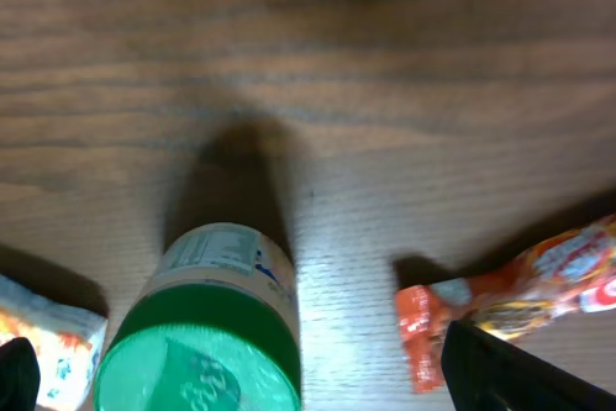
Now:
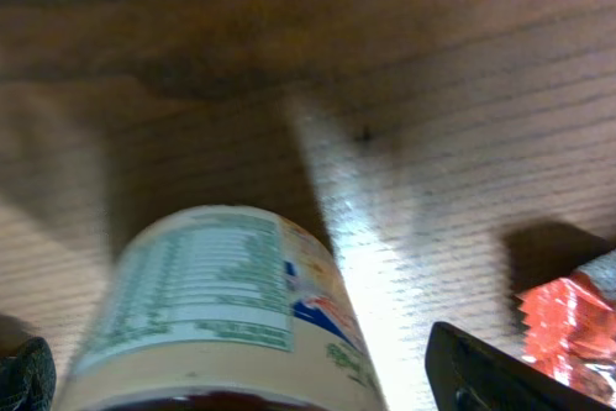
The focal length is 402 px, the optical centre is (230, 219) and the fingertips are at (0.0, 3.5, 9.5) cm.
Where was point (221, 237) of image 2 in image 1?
[227, 236]
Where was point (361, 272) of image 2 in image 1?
[309, 275]
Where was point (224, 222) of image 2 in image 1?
[229, 230]
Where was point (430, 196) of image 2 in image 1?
[348, 233]
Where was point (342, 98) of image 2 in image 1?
[299, 174]
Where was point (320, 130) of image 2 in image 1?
[288, 189]
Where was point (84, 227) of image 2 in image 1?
[151, 229]
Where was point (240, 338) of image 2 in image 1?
[229, 271]
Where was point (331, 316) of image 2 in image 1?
[274, 274]
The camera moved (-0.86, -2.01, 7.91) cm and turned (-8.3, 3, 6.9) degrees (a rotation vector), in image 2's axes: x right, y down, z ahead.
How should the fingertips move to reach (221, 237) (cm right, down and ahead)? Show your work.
Match in image 1: (227, 236)
Lens distortion: small
With the camera's turn undone = (227, 236) rotated by (8.3, -3, -6.9) degrees = (204, 179)
Parallax in y = 179 − 237 = -58 px
Pixels from centre = 179 − 219 = -40 px
Depth = (focal length × move down − pixels from centre × move ahead) / parallax = (402 × (-2.01) − (-40) × 7.91) / (-58) = (-808.02 − (-316.4)) / (-58) = -491.62 / (-58) = 8.5 cm
Right of the camera = (x − centre x) × depth / focal length = (221 − 230) × 8.5 / 402 = -0.2 cm
Down from the camera = (y − centre y) × depth / focal length = (237 − 219) × 8.5 / 402 = 0.4 cm
Offset = (right, down, depth) − fingertips = (-0.2, 0.4, 8.5) − (0.0, 3.5, 9.5) = (-0.2, -3.1, -1.0) cm
Would closing now pinch that exact spot? no
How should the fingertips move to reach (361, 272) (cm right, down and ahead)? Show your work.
Match in image 1: (309, 275)
Lens distortion: small
With the camera's turn undone = (309, 275) rotated by (8.3, -3, -6.9) degrees = (289, 208)
Parallax in x = 289 − 361 = -72 px
Pixels from centre = 289 − 230 = 59 px
Depth = (focal length × move right − pixels from centre × move ahead) / parallax = (402 × (-0.86) − 59 × 7.91) / (-72) = (-345.72 − 466.69) / (-72) = -812.41 / (-72) = 11.3 cm
Right of the camera = (x − centre x) × depth / focal length = (361 − 230) × 11.3 / 402 = 3.7 cm
Down from the camera = (y − centre y) × depth / focal length = (272 − 219) × 11.3 / 402 = 1.5 cm
Offset = (right, down, depth) − fingertips = (3.7, 1.5, 11.3) − (0.0, 3.5, 9.5) = (3.7, -2.0, 1.8) cm
Would closing now pinch that exact spot? no
